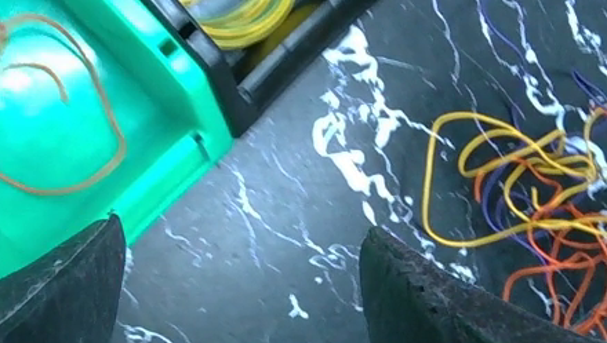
Point (397, 188) or point (200, 134): which one is nearer the camera? Answer in a sentence. -> Point (200, 134) is closer.
Point (603, 143) or point (185, 117): which one is nearer the camera? Answer in a sentence. -> Point (185, 117) is closer.
Point (375, 141) or point (48, 200): which one is nearer the camera? Answer in a sentence. -> Point (48, 200) is closer.
Tell me the distance between the camera and point (269, 128). Measure in inches. A rough figure will do. Tell me briefly. -> 13 inches, roughly.
How far would I have to move to get from point (397, 188) to point (200, 134) in a straight line? Measure in inches. A rough figure will do. Answer in a sentence. -> I'd say 6 inches.
